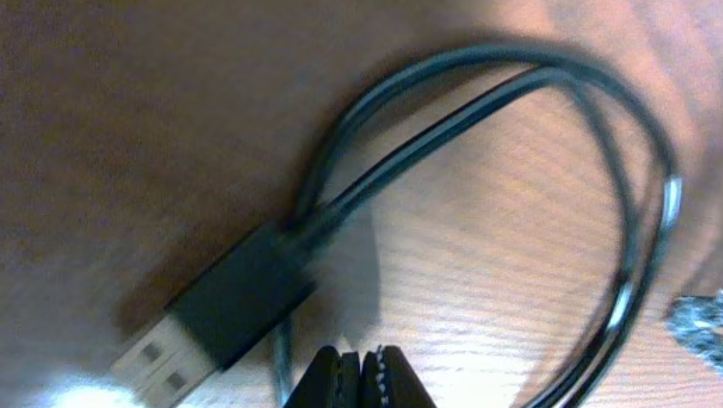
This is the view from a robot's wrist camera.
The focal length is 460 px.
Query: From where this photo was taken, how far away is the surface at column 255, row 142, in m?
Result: 0.075
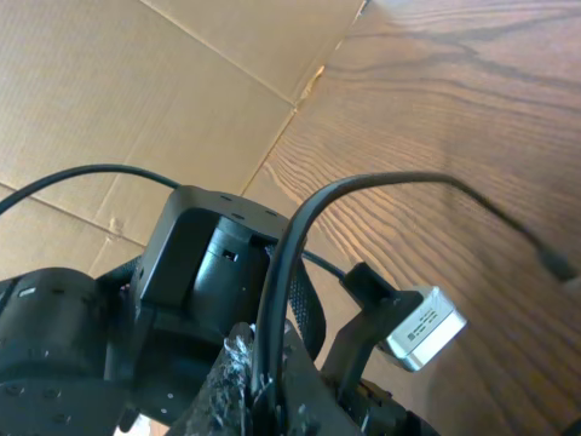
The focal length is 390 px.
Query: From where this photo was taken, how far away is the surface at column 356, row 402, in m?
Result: 0.195
